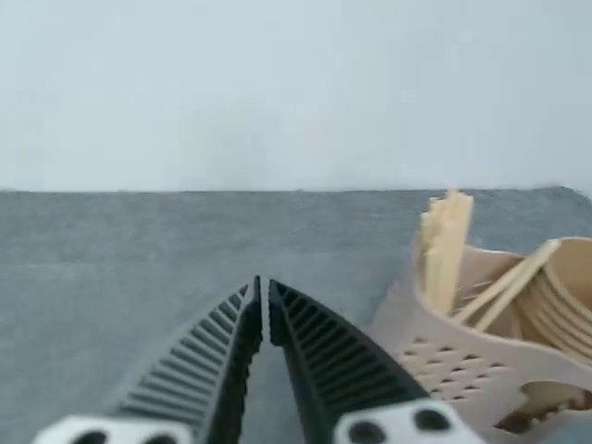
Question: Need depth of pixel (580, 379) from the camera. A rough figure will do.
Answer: Approx. 10in.

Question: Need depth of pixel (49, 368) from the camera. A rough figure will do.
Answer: Approx. 12in.

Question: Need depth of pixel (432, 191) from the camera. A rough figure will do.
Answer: Approx. 24in.

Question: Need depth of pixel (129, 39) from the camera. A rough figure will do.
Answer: Approx. 15in.

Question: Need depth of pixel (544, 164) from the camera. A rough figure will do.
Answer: Approx. 26in.

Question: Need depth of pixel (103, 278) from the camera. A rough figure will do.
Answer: Approx. 15in.

